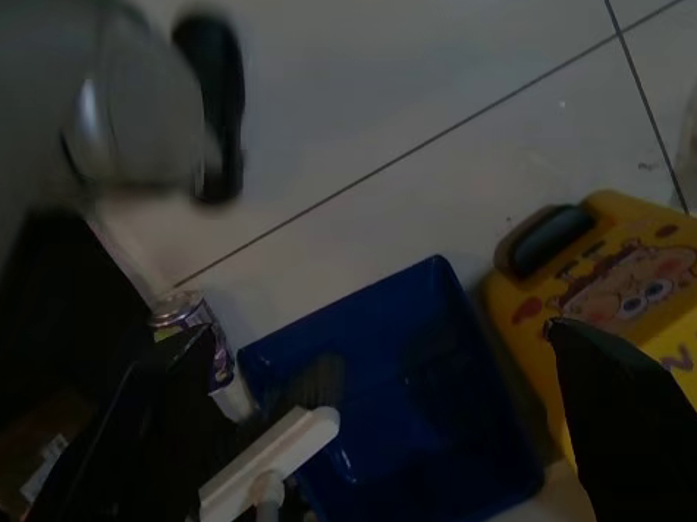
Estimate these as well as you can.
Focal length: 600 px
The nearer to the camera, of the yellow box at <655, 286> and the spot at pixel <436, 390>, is the yellow box at <655, 286>.
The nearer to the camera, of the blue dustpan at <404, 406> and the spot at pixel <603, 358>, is the spot at pixel <603, 358>.
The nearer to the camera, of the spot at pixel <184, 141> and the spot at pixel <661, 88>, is the spot at pixel <184, 141>.
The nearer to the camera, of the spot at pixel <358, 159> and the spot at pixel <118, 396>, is the spot at pixel <118, 396>.
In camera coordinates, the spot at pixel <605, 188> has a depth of 68.8 centimetres.
